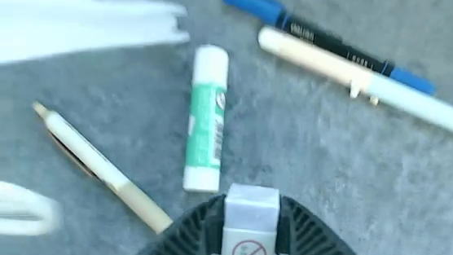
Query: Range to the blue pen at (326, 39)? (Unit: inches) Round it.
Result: 9 in
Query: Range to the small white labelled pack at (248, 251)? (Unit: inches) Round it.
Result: 5 in
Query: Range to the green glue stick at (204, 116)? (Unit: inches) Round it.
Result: 8 in
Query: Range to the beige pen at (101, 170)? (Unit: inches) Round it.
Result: 8 in
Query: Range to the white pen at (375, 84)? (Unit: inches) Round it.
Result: 8 in
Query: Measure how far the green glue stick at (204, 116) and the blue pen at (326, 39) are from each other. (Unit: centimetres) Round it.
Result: 9 cm
